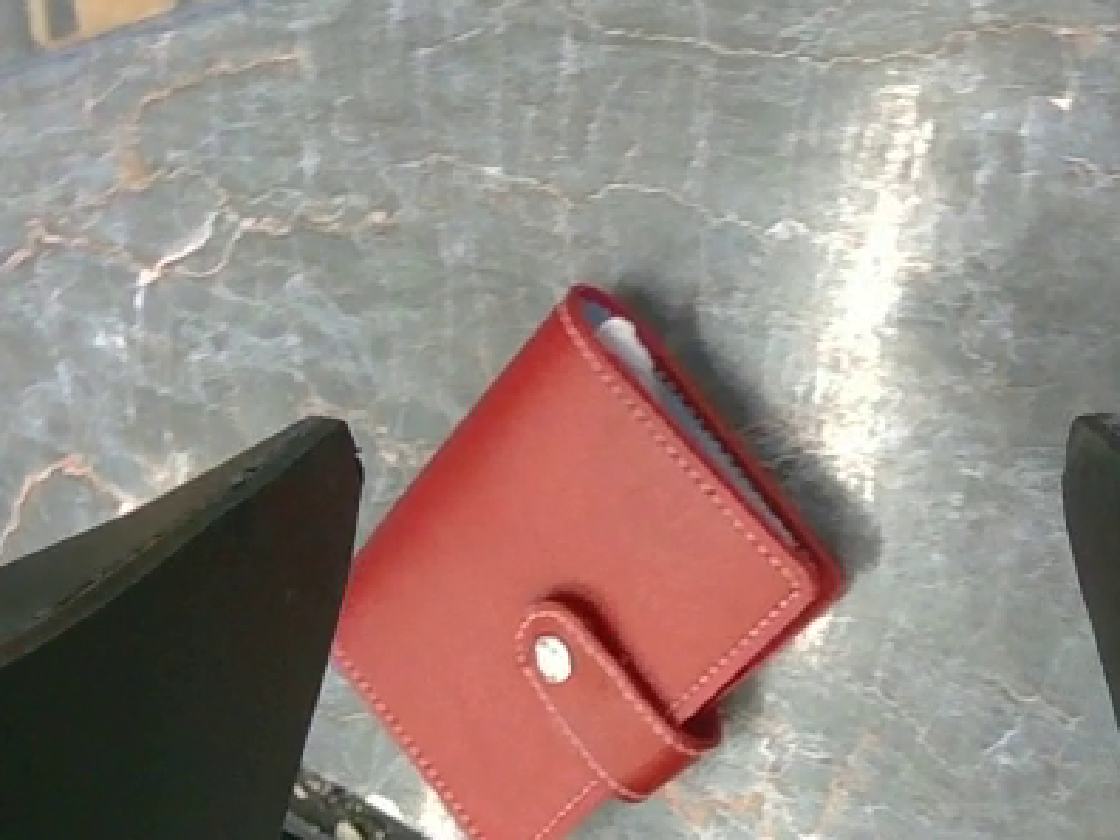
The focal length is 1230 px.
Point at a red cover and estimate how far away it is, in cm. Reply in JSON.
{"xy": [589, 567], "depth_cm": 23.5}
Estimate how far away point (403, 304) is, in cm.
27.5
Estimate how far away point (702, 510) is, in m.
0.222
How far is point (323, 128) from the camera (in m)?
0.281
